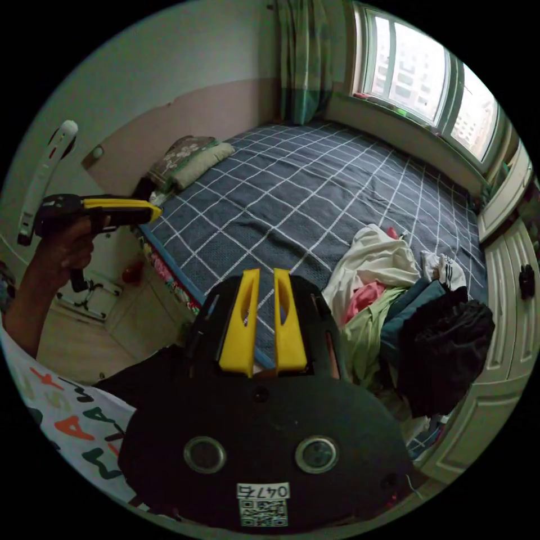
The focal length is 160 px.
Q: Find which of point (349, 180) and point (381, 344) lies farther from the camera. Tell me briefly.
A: Given point (349, 180) and point (381, 344), the farther one from the lens is point (349, 180).
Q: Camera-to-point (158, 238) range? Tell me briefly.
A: Point (158, 238) has a depth from the camera of 65.8 centimetres.
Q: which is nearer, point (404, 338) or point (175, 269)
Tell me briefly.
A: Between point (175, 269) and point (404, 338), the nearer to the camera turns out to be point (404, 338).
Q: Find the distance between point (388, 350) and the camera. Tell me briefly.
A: Seen from the camera, point (388, 350) lies at a depth of 28.5 centimetres.
